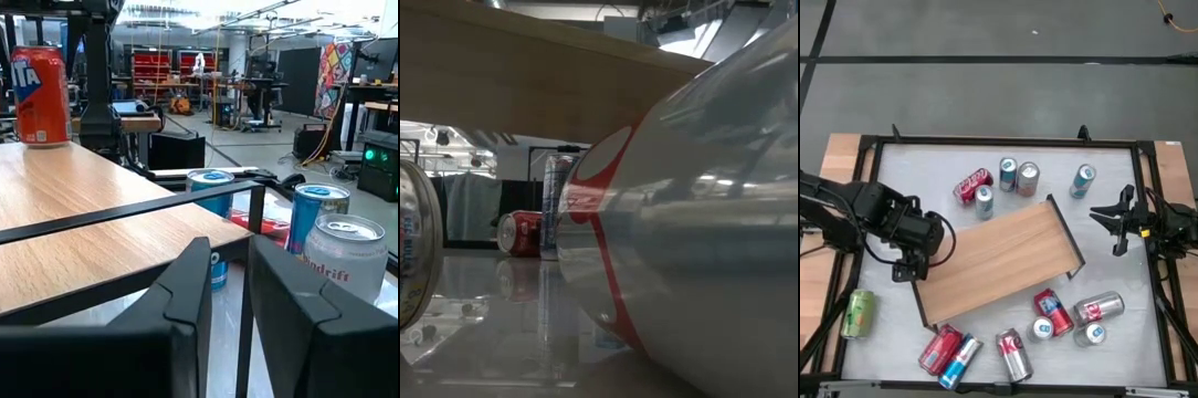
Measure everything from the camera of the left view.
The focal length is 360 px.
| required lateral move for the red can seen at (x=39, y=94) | Left. |
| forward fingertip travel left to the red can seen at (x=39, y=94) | 37.1 centimetres. |
